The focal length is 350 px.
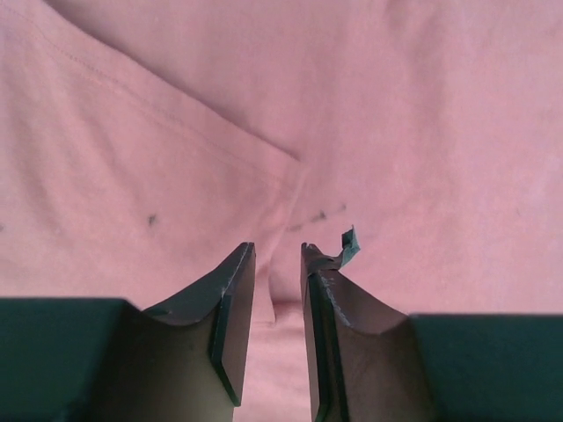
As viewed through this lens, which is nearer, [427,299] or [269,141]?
[269,141]

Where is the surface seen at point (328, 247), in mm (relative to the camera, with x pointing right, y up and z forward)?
(28, -22, 210)

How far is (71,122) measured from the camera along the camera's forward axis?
0.585ft

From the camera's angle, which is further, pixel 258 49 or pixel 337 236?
pixel 337 236

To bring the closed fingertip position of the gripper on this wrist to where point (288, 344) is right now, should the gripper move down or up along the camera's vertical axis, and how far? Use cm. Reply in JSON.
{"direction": "down", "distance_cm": 6.9}

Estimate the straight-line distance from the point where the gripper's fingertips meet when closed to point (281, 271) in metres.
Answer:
0.064

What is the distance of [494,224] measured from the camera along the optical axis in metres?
0.218

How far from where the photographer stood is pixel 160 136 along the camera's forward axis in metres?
0.185

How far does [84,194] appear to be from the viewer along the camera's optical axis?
7.38 inches

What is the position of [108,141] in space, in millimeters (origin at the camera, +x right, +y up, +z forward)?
(-93, 37, 182)

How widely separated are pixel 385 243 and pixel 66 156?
0.618 ft

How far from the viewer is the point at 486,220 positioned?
0.217 meters

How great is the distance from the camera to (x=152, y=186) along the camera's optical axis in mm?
190

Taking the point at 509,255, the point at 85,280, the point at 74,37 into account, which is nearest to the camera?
the point at 74,37

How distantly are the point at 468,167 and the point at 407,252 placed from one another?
63 mm

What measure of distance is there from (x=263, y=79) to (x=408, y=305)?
6.58 inches

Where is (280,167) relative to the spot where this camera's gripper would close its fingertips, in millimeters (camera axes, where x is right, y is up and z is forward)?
(1, 42, 46)

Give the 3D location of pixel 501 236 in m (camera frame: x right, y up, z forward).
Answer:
(0.142, -0.016, 0.221)

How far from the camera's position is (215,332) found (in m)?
0.067

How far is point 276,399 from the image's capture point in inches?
9.13

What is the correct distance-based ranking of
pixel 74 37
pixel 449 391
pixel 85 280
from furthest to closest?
pixel 85 280, pixel 74 37, pixel 449 391

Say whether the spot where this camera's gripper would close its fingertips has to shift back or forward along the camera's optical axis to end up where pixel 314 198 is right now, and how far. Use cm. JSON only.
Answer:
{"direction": "forward", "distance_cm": 5.2}

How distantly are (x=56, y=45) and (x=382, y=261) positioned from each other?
0.214m

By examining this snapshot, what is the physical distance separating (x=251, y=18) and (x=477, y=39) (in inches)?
4.92

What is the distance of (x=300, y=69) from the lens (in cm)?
18.4

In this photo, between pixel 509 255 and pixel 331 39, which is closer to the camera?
pixel 331 39

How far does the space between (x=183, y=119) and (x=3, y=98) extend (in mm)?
89
